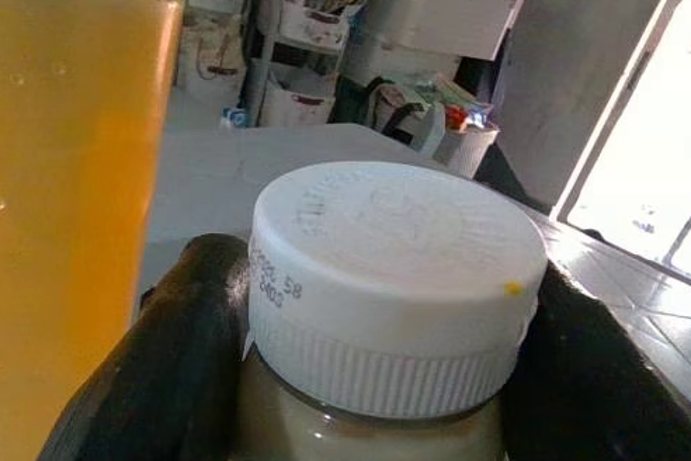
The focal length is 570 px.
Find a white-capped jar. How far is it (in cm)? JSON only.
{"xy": [398, 273], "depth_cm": 6.1}
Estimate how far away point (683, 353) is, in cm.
41.4
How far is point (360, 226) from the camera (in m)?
0.070
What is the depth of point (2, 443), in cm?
14.3
